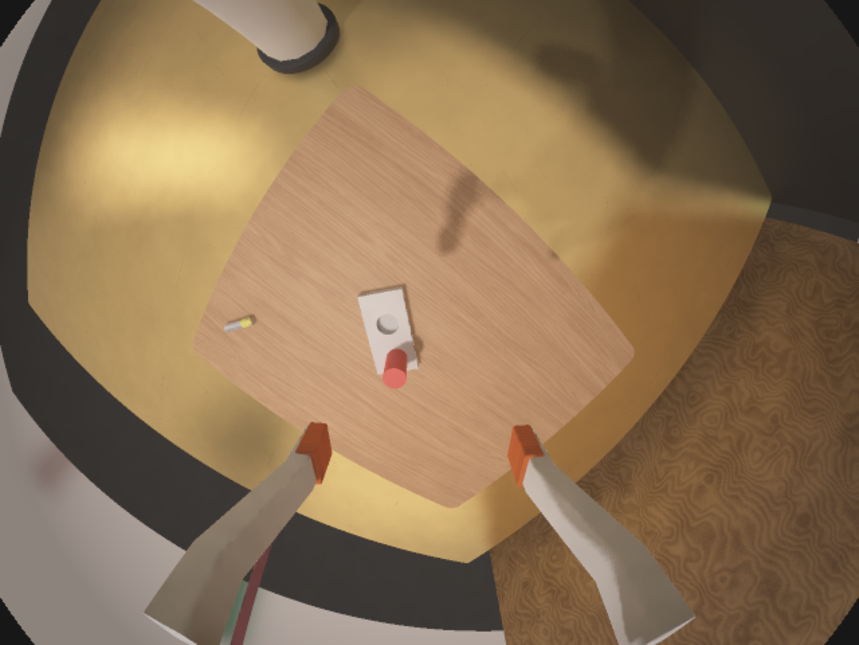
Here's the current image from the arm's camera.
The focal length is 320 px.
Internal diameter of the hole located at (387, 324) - 24 millimetres
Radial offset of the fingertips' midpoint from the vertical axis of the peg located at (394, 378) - 67 millimetres
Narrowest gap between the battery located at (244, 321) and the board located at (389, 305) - 136 millimetres
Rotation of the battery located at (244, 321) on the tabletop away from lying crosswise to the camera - 13 degrees
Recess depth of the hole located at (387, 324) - 9 millimetres
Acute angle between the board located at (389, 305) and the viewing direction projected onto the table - 5 degrees
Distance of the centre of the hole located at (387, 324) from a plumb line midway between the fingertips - 39 millimetres
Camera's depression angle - 68 degrees
